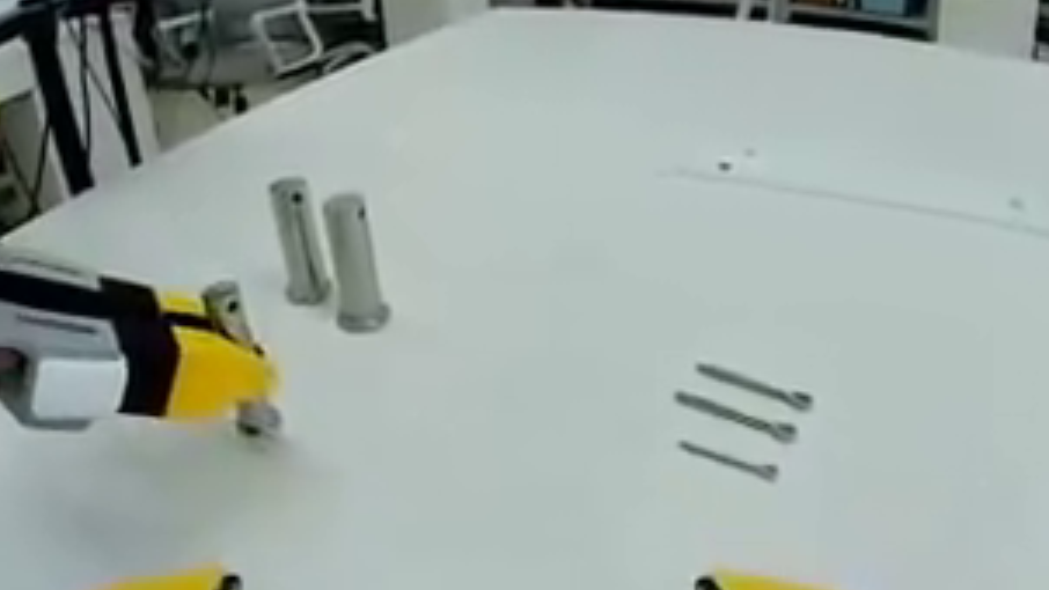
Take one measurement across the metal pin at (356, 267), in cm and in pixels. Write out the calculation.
Actual size: about 6.8 cm
Edge pixels: (346, 192), (365, 330)
Size in the image = sqrt((365 - 346)^2 + (330 - 192)^2) = 139 px
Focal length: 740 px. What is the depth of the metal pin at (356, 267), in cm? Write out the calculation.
Depth = focal length * actual size / size in the image = 740 * 6.8 / 139 = 36.2 cm
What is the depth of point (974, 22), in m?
2.014
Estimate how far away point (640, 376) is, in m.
0.300
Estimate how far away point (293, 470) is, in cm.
27.3
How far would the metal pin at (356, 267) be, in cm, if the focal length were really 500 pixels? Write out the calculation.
Depth = focal length * actual size / size in the image = 500 * 6.8 / 139 = 24.5 cm
